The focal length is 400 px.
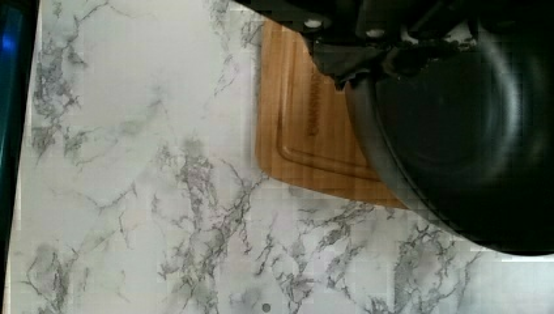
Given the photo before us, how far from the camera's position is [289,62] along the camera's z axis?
288mm

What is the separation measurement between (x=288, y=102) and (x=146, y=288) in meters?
0.172

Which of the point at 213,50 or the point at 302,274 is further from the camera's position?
the point at 213,50

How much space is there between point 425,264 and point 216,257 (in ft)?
0.488

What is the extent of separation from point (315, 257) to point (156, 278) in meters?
0.119

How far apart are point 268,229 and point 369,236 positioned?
0.072m

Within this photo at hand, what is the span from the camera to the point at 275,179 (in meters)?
0.298

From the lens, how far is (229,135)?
1.003ft

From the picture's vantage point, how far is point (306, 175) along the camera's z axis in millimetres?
276

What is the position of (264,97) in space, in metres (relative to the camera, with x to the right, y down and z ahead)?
(-0.013, -0.039, 0.285)

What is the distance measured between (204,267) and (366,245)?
119mm

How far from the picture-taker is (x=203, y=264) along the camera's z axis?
29.7 centimetres

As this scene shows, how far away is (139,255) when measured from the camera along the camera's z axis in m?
0.303

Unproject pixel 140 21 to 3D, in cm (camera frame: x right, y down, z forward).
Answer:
(-11.5, -10.6, 32.6)

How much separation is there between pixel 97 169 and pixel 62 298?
100mm

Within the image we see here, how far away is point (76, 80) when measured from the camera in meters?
0.325

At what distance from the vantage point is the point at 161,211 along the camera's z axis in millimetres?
305

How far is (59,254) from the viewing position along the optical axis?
0.309 m

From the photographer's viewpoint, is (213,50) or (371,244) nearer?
(371,244)

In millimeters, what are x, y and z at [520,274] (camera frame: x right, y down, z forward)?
(162, 83, 276)
